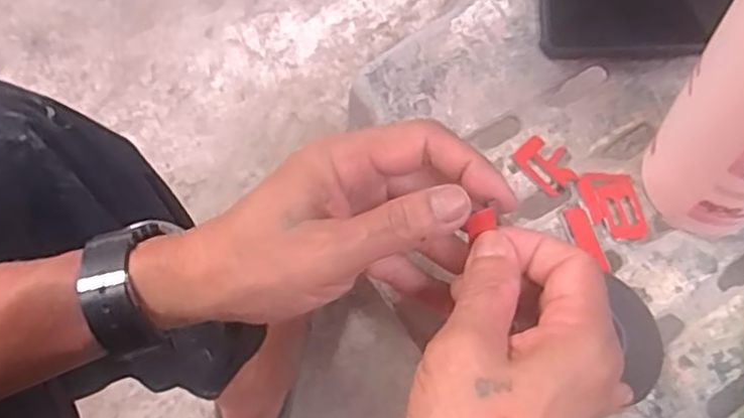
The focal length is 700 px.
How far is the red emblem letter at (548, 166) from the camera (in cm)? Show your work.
Opposite edges: (527, 138), (575, 183)
Real size ≈ 4.1 cm
Size in pixels = √((575 − 527)² + (183 − 138)²) = 66 px
Depth = focal length × real size / size in pixels = 700 × 4.1 / 66 = 43.5 cm
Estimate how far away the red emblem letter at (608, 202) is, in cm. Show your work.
Opposite edges: (600, 172), (624, 240)
Real size ≈ 4.5 cm
Size in pixels = √((624 − 600)² + (240 − 172)²) = 72 px
Depth = focal length × real size / size in pixels = 700 × 4.5 / 72 = 43.8 cm
